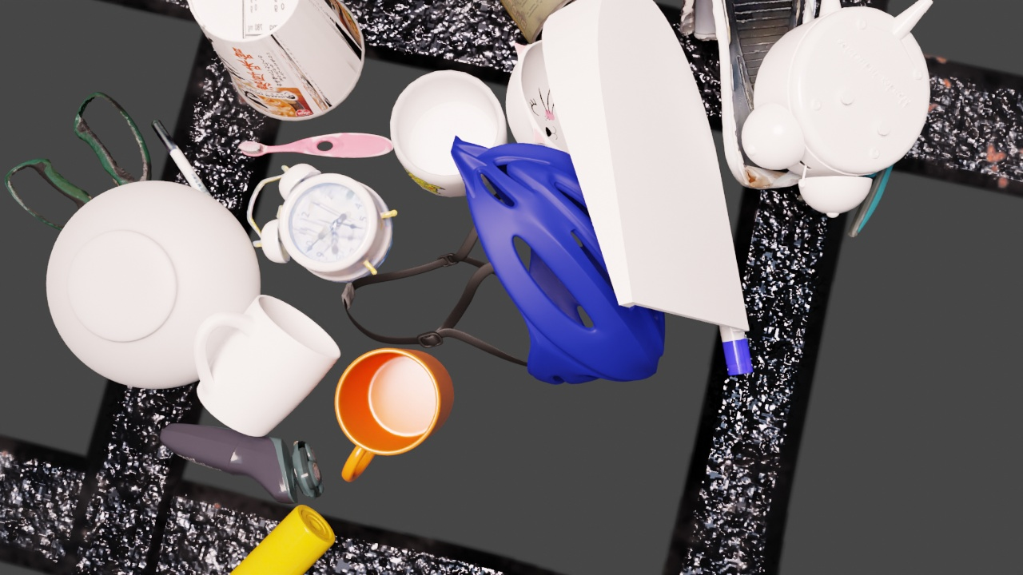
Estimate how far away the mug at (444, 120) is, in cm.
60.9
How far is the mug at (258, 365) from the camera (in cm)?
57.9
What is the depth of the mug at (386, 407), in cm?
57.6
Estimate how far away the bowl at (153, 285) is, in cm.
59.8
